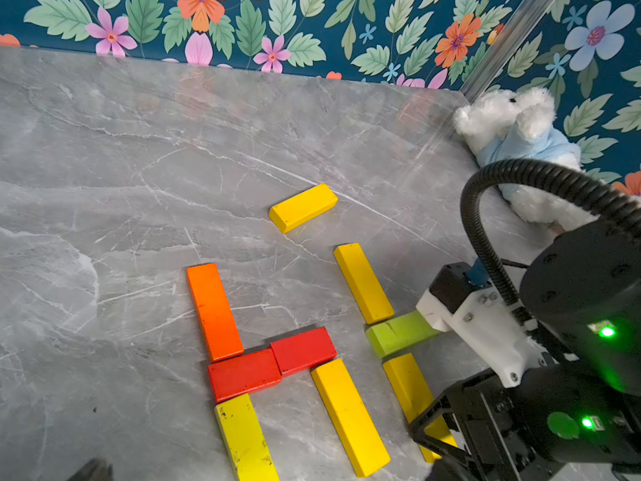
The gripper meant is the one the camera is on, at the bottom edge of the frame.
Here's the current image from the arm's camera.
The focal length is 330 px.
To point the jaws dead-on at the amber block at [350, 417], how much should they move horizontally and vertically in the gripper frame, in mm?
Right by 64 mm; down by 136 mm
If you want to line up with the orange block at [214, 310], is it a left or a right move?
Left
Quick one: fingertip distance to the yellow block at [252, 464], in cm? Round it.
About 17 cm
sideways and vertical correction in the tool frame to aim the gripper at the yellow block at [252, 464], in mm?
Left by 18 mm; down by 136 mm
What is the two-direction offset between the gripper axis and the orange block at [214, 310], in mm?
Left by 57 mm; down by 64 mm
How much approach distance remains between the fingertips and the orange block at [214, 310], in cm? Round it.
About 20 cm
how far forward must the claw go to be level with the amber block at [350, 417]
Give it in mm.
About 146 mm
